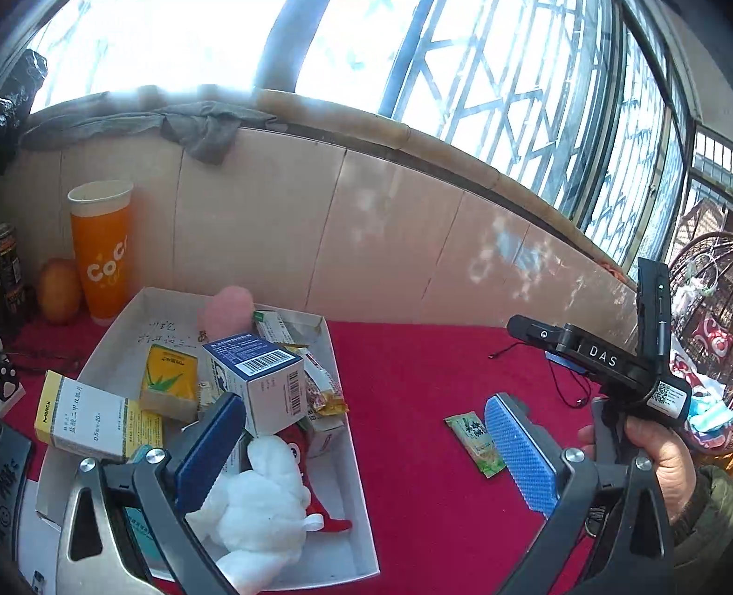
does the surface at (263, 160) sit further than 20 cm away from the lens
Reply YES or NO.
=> YES.
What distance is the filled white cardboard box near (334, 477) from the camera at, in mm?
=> Approximately 218 mm.
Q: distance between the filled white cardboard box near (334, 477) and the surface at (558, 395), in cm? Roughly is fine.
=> Approximately 45 cm.
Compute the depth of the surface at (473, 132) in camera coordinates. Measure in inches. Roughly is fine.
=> Approximately 23 in.
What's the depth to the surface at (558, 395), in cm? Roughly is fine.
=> Approximately 43 cm.
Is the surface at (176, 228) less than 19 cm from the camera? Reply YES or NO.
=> NO.
